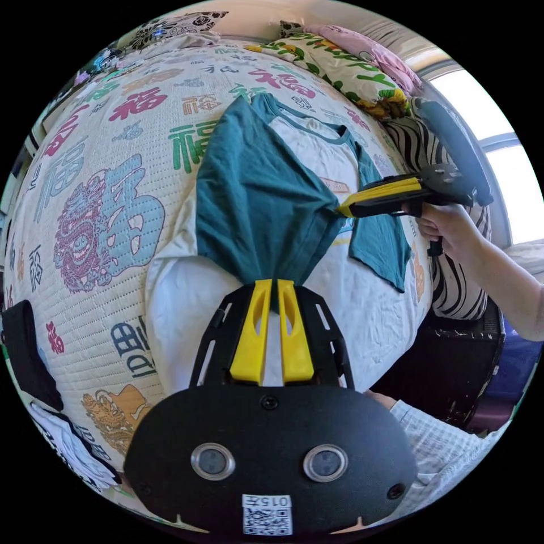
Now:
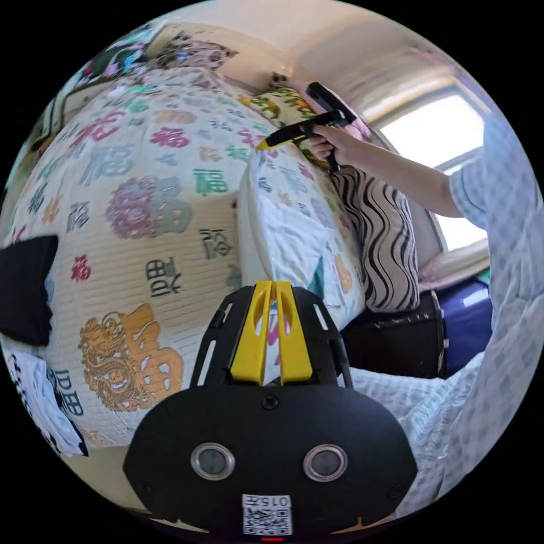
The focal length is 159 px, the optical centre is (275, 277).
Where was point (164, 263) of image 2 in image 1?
[134, 327]
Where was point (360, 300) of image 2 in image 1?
[427, 303]
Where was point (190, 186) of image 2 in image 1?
[161, 162]
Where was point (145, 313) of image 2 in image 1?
[133, 395]
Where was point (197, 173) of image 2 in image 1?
[176, 134]
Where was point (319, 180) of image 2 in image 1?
[376, 131]
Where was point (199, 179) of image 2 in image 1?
[180, 143]
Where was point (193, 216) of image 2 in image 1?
[164, 223]
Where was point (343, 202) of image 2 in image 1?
[406, 162]
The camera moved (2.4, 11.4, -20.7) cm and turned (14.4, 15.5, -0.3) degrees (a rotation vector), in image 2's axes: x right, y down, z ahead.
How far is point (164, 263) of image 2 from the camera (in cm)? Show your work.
In image 1: (134, 327)
Lens distortion: too large to triangulate
Depth ≈ 27.6 cm
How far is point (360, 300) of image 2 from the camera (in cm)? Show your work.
In image 1: (427, 303)
Lens distortion: too large to triangulate
Depth ≈ 76.8 cm
